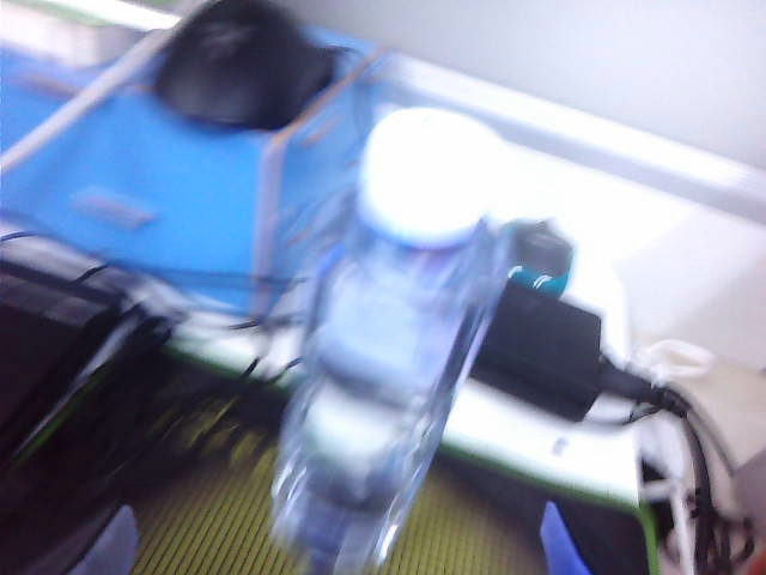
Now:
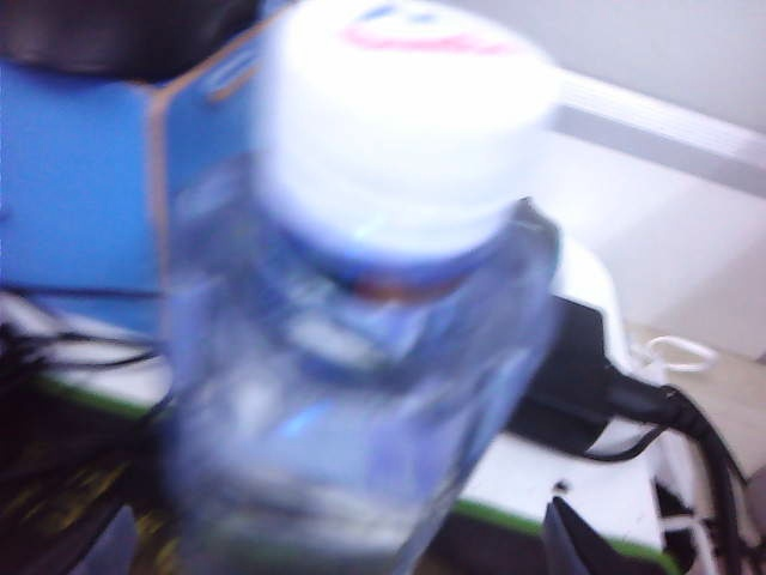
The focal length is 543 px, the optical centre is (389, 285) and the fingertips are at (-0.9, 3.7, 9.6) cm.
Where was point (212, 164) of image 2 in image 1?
[308, 187]
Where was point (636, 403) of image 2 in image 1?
[625, 383]
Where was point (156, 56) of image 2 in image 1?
[271, 113]
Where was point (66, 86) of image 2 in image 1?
[209, 132]
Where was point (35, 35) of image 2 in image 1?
[194, 97]
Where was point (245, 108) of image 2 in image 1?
[329, 146]
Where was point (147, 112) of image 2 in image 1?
[266, 151]
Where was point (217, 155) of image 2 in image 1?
[311, 180]
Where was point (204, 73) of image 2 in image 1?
[303, 123]
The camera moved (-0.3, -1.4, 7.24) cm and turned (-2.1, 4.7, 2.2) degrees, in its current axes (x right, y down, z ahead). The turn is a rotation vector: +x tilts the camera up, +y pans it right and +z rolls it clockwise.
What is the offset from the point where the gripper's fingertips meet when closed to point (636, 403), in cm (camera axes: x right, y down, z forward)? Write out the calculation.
Match in image 1: (625, 383)
Lens distortion: small
Corrected for the turn = (625, 383) rotated by (2.1, -4.7, -2.2) degrees = (576, 352)
Shift in x = 576 - 636 = -60 px
Pixels from centre = 576 - 389 = 187 px
Depth = (focal length * move right - pixels from centre * move ahead) / shift = (543 * (-0.3) - 187 * 7.24) / (-60) = (-162.9 - 1353.88) / (-60) = -1516.78 / (-60) = 25.3 cm
Right of the camera ≈ 11.3 cm
Down from the camera ≈ 5.4 cm
From the fingertips = (right, down, depth) - fingertips = (11.3, 5.4, 25.3) - (-0.9, 3.7, 9.6) = (12.2, 1.7, 15.7) cm
Between the fingers? no
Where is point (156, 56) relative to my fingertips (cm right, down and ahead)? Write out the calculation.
Match in image 1: (271, 113)
Lens distortion: small
Corrected for the turn = (271, 113) rotated by (2.1, -4.7, -2.2) degrees = (214, 92)
Shift in x = 214 - 156 = 58 px
Pixels from centre = 214 - 389 = -175 px
Depth = (focal length * move right - pixels from centre * move ahead) / shift = (543 * (-0.3) - (-175) * 7.24) / 58 = (-162.9 - (-1267)) / 58 = 1104.1 / 58 = 19.0 cm
Right of the camera = (x - centre x) * depth / focal length = (156 - 389) * 19.0 / 543 = -8.2 cm
Down from the camera = (y - centre y) * depth / focal length = (56 - 285) * 19.0 / 543 = -8.0 cm
From the fingertips = (right, down, depth) - fingertips = (-8.2, -8.0, 19.0) - (-0.9, 3.7, 9.6) = (-7.3, -11.7, 9.4) cm
Between the fingers? no
